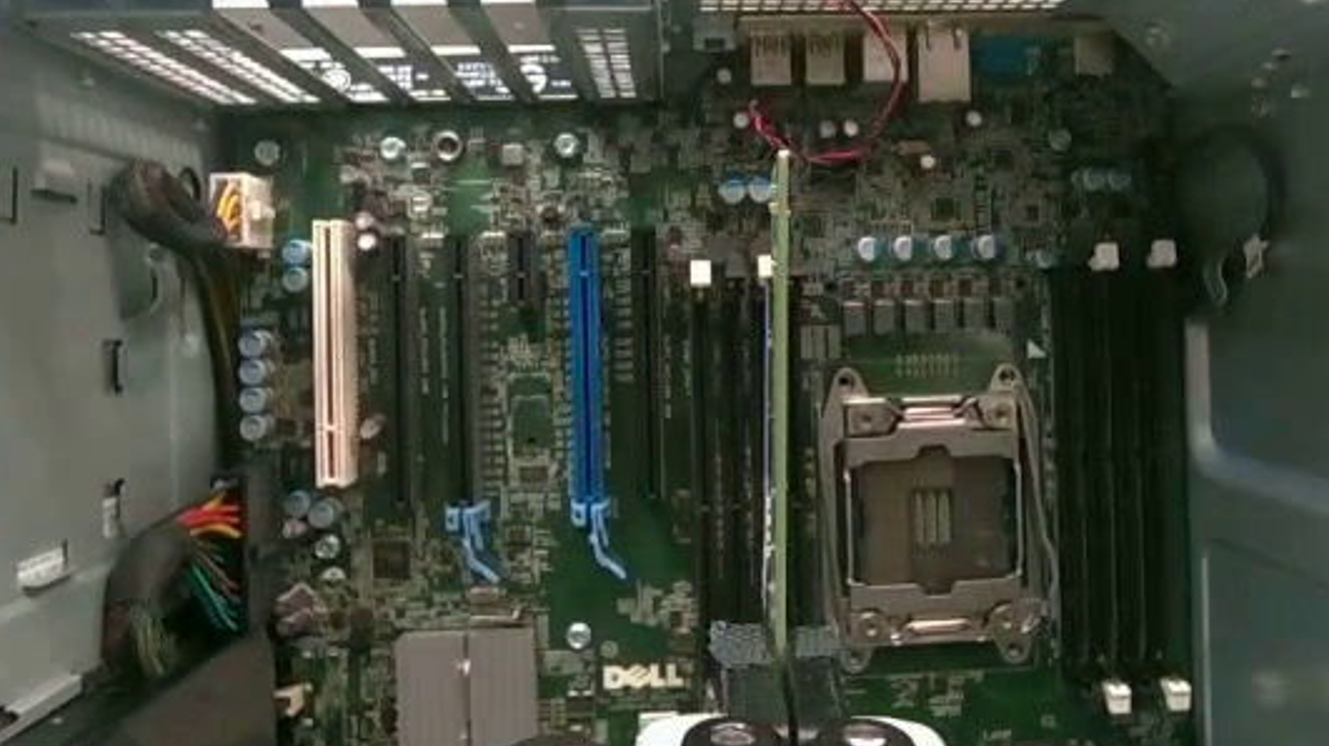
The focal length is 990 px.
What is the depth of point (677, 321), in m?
0.333
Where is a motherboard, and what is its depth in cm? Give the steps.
Pixel: (534, 541)
Edge pixels: (257, 453), (1177, 402)
Apparent span = √((1177 − 257)² + (453 − 402)²) = 921 px
True span ≈ 31.3 cm
Depth = focal length × true span ÷ apparent span = 990 × 31.3 ÷ 921 = 33.6 cm
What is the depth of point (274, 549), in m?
0.315
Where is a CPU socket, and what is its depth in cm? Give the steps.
Pixel: (934, 534)
Edge pixels: (928, 396), (937, 641)
Apparent span = √((937 − 928)² + (641 − 396)²) = 245 px
True span ≈ 8.3 cm
Depth = focal length × true span ÷ apparent span = 990 × 8.3 ÷ 245 = 33.5 cm
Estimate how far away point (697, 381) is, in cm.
33.1
